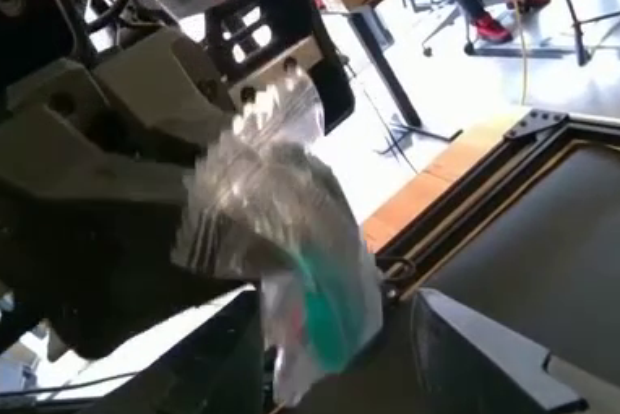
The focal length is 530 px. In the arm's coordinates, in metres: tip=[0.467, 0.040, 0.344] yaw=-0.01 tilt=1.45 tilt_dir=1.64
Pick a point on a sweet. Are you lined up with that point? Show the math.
Sweet: at (286, 245)
Going straight down, the gripper lands at: (347, 312)
Error right in the image ≈ 0.004 m
Error up in the image ≈ -0.016 m, after correcting for the viewing angle (in raw pixels, the point is above the landing spot)
Image right, in the arm's axes = (cos(yaw), sin(yaw)) = (cos(-0.01), sin(-0.01)) = (1.000, -0.010)
Image up, in the arm's axes = (-sin(yaw), cos(yaw)) = (0.010, 1.000)
Move = error right · image right + error up · image up = 0.004 · (1.000, -0.010) + (-0.016) · (0.010, 1.000) = (0.004, -0.016) m
Target = tip + move = (0.467, 0.040) + (0.004, -0.016) = (0.471, 0.024) m
Distance to move = √(0.004² + (-0.016)²) = 0.016 m
Lined up (within 0.02 m)? 0.016 < 0.02, so yes
